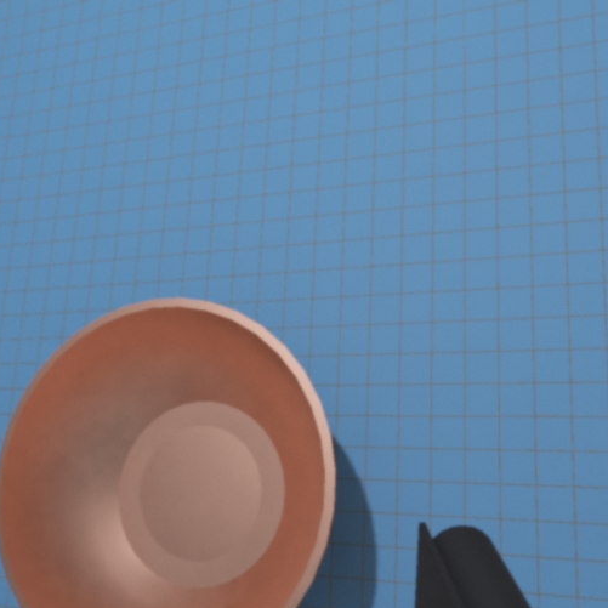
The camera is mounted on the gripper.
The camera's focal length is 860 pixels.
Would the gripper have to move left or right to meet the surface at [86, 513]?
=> left
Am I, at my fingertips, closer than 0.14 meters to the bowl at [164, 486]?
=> No.
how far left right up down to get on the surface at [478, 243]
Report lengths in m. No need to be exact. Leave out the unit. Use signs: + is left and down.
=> [-0.10, -0.03]
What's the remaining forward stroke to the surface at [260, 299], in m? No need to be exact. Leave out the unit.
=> 0.19
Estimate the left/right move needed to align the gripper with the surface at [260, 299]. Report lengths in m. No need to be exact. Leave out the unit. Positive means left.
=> -0.03
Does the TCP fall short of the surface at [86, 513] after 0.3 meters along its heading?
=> No.
